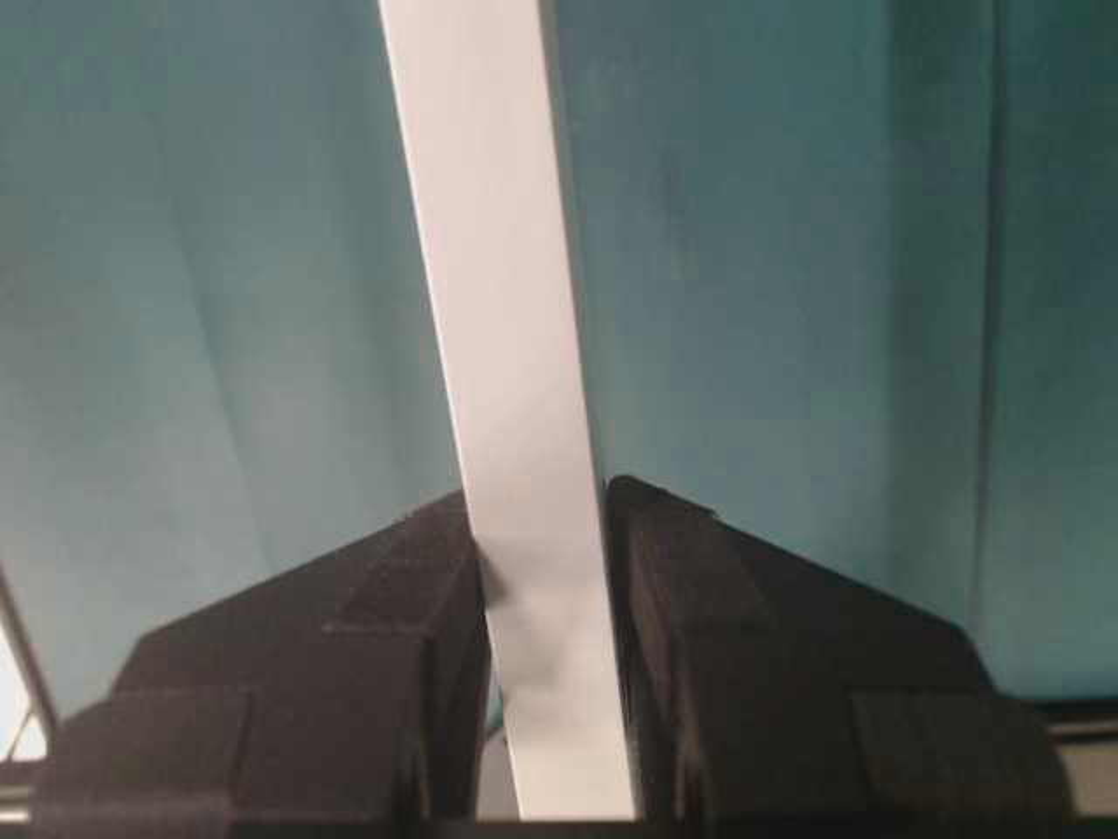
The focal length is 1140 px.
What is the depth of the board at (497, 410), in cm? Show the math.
Actual span ≈ 1.4 cm
Edges: (451, 416), (583, 400)
Span in the image = √((583 − 451)² + (416 − 400)²) = 133 px
Depth = focal length × actual span ÷ span in the image = 1140 × 1.4 ÷ 133 = 12.0 cm
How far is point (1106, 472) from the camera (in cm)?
48.8
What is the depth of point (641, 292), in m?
0.472
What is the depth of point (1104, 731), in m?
0.534
